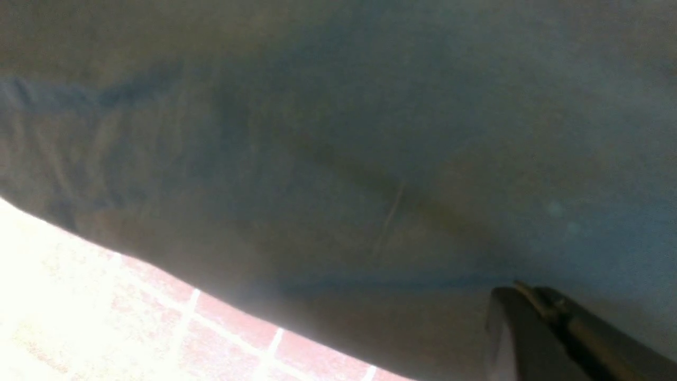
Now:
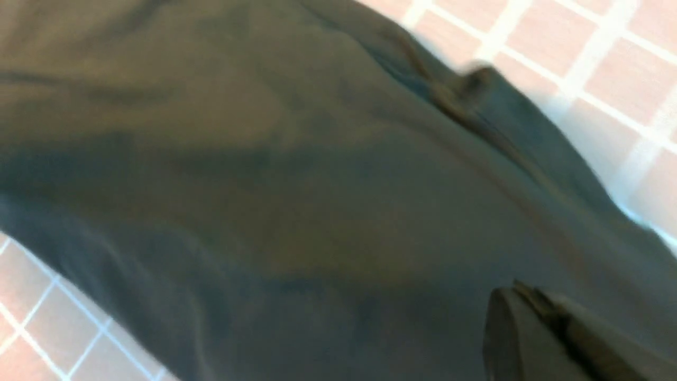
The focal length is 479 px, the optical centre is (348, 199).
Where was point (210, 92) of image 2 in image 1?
out of view
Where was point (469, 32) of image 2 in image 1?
out of view
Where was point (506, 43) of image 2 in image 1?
out of view
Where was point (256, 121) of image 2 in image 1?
out of view
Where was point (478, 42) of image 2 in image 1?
out of view
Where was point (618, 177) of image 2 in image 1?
out of view
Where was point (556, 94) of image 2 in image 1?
out of view
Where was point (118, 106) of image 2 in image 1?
out of view
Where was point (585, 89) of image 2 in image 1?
out of view
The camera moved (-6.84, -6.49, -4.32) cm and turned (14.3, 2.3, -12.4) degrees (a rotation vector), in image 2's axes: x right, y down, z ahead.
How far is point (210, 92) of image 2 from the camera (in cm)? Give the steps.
Match in image 1: out of view, so can't triangulate
Depth by eye ≈ 30.5 cm
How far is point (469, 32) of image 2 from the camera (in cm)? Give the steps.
Match in image 1: out of view, so can't triangulate
Depth by eye ≈ 27.0 cm
